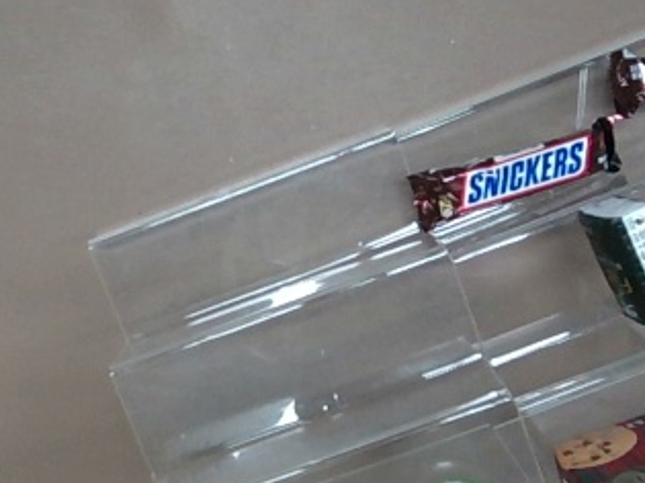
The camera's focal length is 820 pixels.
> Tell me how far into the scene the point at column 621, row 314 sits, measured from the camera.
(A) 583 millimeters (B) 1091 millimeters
A
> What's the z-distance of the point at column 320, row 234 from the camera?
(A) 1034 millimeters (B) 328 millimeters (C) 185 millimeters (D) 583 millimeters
D
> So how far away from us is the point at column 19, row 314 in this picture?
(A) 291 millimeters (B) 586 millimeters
B
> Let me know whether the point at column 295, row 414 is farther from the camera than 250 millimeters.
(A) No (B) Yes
B
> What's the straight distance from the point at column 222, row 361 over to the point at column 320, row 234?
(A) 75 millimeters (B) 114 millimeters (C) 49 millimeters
B
